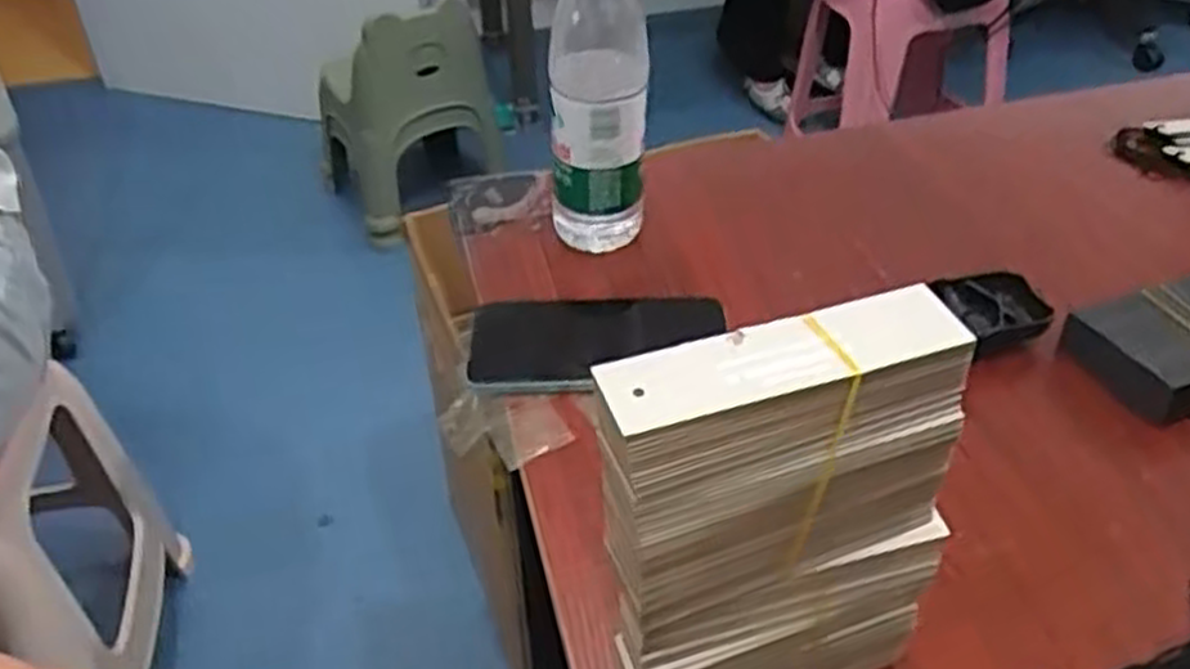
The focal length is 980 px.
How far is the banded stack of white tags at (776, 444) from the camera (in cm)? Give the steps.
Edges: (603, 493), (963, 398)
True size ≈ 13.3 cm
Apparent size = √((963 - 603)² + (493 - 398)²) = 372 px
Depth = focal length × true size / apparent size = 980 × 13.3 / 372 = 35.0 cm
